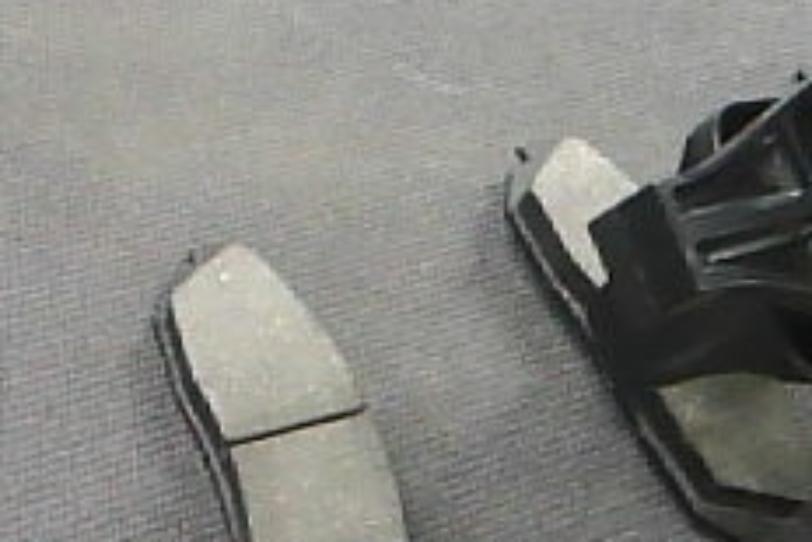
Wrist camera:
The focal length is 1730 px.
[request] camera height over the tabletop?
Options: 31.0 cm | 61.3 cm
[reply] 31.0 cm
